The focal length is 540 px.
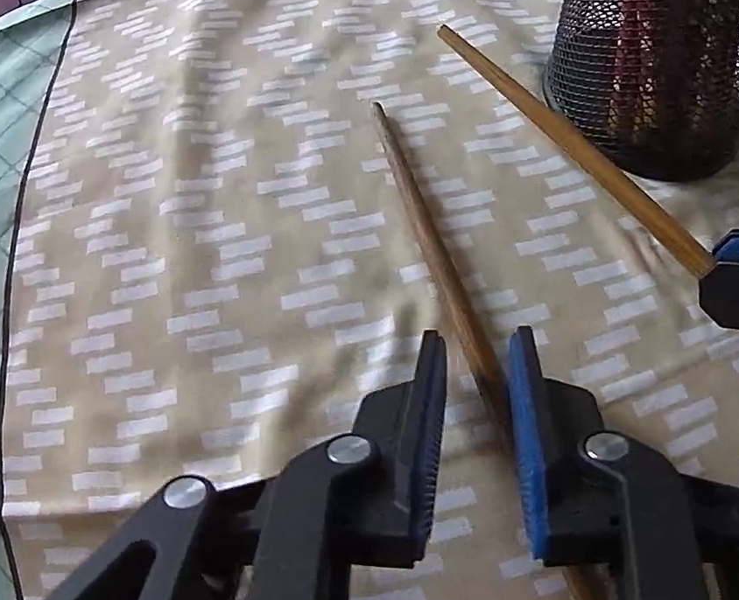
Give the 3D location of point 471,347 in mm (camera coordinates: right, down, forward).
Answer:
(25, 12, 135)

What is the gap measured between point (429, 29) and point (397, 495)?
0.184 m

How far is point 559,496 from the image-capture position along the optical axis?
2.91 inches

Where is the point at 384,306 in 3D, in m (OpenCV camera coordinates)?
(0.004, 0.002, 0.144)

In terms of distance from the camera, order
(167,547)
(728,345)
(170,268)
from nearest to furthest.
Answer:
(167,547), (728,345), (170,268)

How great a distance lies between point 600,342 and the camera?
133 millimetres

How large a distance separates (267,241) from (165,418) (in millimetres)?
59

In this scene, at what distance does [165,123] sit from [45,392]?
102 millimetres

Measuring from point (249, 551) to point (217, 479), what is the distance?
53 mm

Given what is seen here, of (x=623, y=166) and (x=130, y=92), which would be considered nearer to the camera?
(x=623, y=166)

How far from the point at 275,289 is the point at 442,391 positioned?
59 mm

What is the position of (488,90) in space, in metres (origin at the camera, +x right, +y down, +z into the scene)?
(0.041, -0.074, 0.178)

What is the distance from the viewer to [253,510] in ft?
0.260

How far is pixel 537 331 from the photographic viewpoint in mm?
136

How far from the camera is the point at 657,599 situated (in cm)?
4.9

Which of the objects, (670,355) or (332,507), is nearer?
(332,507)

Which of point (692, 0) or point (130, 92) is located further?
point (130, 92)

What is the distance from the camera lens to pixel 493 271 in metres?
0.145

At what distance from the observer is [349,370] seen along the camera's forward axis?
136 mm

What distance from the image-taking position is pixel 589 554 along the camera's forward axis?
6.7cm

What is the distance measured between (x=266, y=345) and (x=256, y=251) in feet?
0.097

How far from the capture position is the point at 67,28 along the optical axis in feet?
0.725

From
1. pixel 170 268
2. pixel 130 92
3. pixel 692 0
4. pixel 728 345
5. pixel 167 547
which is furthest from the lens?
pixel 130 92
